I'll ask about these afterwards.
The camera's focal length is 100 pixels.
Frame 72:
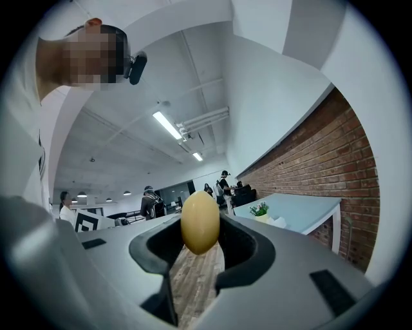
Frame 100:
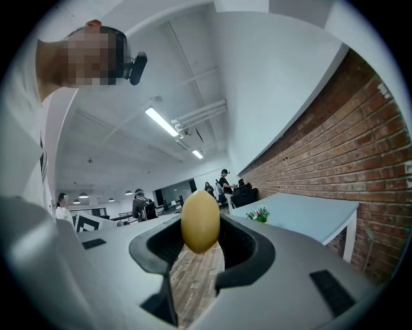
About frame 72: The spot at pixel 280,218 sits 0.5 m from the camera.
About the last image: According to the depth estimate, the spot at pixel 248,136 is 1.5 m from the camera.
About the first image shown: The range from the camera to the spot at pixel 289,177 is 1.0 m.
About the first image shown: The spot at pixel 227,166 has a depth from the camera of 5.4 m.
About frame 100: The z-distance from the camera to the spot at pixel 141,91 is 1.5 m.
